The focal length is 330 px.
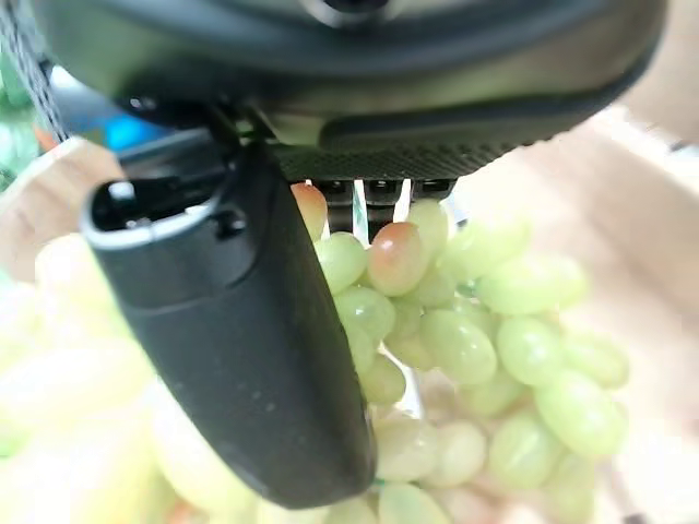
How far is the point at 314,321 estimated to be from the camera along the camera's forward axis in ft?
0.228

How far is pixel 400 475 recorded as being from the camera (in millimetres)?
106

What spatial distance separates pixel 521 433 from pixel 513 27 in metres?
0.112

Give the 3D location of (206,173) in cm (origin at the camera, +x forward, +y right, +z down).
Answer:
(5.3, -2.3, -1.6)

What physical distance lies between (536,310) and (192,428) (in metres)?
0.105

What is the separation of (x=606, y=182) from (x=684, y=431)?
0.377 ft

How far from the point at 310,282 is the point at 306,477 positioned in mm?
51

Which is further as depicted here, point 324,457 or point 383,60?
point 324,457

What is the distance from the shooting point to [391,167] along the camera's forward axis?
76mm

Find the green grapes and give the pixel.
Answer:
(482, 326)

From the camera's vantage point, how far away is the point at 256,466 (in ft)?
0.252

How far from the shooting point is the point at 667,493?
0.104m

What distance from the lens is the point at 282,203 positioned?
0.061 m

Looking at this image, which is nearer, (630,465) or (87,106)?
(87,106)

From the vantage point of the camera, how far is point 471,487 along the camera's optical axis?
0.360 feet

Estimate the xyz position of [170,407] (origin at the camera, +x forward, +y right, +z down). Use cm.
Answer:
(8.4, -4.5, 3.4)

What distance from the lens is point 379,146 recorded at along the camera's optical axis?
62 mm

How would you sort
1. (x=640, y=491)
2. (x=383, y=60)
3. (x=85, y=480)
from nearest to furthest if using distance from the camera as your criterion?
(x=383, y=60) < (x=85, y=480) < (x=640, y=491)
